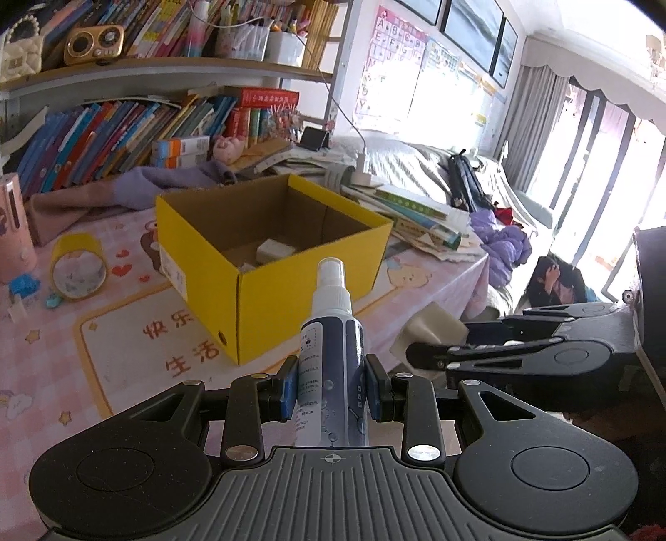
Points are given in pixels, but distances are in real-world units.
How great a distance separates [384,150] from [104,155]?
1148 mm

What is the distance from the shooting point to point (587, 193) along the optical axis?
2674mm

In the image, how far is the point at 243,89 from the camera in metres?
0.745

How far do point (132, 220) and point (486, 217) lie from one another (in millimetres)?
1786

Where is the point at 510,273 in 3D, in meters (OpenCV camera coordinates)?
(0.817, -0.065, 1.284)

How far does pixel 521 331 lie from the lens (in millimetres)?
197

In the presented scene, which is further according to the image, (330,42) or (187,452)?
(330,42)

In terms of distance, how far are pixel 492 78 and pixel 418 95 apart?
1.291 metres

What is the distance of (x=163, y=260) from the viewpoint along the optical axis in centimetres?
38.9

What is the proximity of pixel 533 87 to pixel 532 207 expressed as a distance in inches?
57.97

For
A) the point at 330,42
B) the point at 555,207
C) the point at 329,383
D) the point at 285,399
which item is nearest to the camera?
the point at 285,399

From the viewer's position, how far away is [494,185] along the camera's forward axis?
2.241 m

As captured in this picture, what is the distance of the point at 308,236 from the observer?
52.3 centimetres

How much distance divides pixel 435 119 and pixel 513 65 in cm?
170.9

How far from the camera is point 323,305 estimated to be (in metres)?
0.153

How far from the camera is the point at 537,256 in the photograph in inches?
76.69

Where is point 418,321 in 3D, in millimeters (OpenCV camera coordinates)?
(61, 25, 222)

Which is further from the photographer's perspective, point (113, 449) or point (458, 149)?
point (458, 149)

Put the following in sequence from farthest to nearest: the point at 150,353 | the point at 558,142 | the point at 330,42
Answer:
the point at 558,142 > the point at 330,42 > the point at 150,353

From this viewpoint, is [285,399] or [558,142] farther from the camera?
[558,142]

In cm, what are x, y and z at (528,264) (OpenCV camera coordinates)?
(123.0, -14.5, 170.7)

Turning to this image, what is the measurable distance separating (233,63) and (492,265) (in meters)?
1.239

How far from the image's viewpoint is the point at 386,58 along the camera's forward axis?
1250 mm
